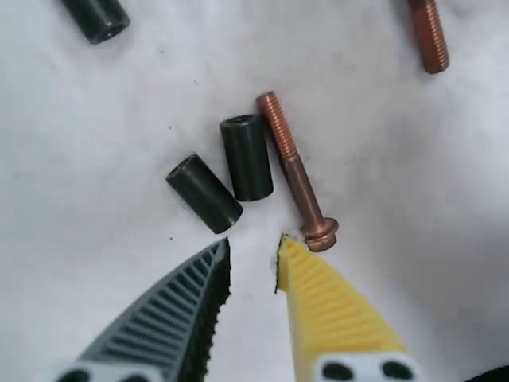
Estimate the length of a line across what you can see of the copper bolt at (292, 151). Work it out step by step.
Physical size ≈ 7.8 cm
Opposite edges: (271, 91), (327, 249)
Size in pixels = √((327 - 271)² + (249 - 91)²) = 168 px
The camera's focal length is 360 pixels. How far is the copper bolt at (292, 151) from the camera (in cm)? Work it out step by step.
Depth = focal length × physical size / size in pixels = 360 × 7.8 / 168 = 16.7 cm
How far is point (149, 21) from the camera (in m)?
0.15
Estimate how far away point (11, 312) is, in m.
0.21
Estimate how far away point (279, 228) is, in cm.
18.0
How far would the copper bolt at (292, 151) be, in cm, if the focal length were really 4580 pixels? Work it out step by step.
Depth = focal length × physical size / size in pixels = 4580 × 7.8 / 168 = 212.6 cm
